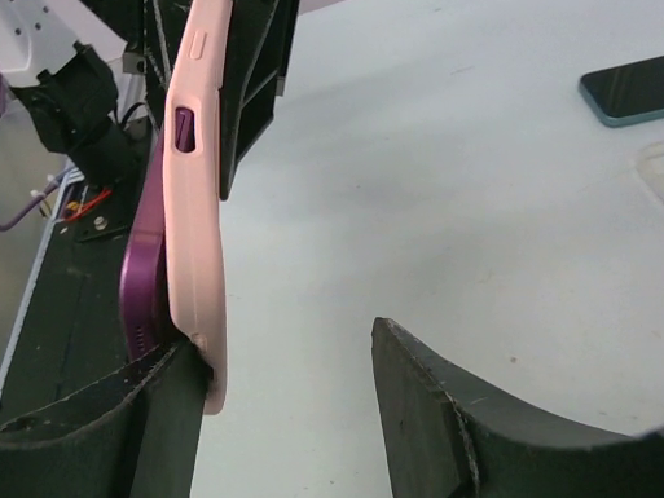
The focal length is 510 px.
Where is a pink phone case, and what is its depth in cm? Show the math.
Location: (189, 167)
Endpoints: (163, 197), (217, 198)
Size in the image = √((217 − 163)² + (198 − 197)²) = 54 px
Physical size ≈ 1.2 cm
Depth = focal length × physical size / size in the image = 510 × 1.2 / 54 = 11.3 cm
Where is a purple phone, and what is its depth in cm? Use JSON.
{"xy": [143, 285], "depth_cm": 10.6}
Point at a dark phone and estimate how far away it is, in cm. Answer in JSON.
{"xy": [660, 87], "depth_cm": 42.9}
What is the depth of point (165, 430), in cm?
9.7
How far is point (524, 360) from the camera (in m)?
0.33
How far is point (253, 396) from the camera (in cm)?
36.7
